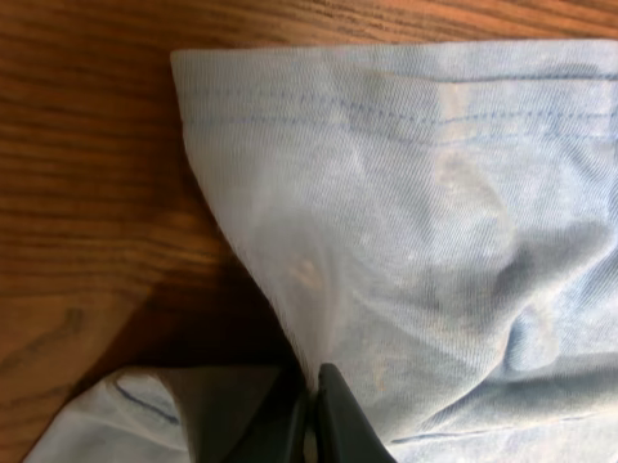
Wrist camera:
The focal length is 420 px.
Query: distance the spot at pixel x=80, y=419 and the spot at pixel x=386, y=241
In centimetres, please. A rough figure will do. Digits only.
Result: 10
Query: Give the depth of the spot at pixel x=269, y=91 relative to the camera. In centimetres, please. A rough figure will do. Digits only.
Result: 10
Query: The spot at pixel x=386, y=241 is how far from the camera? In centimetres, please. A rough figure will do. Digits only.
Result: 12
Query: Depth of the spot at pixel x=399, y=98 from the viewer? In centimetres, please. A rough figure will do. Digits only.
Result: 11
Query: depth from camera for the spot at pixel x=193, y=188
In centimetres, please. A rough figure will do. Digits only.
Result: 11
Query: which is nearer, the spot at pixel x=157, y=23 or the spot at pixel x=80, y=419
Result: spot at pixel x=157, y=23
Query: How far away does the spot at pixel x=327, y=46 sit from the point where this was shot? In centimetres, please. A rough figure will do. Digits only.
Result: 10
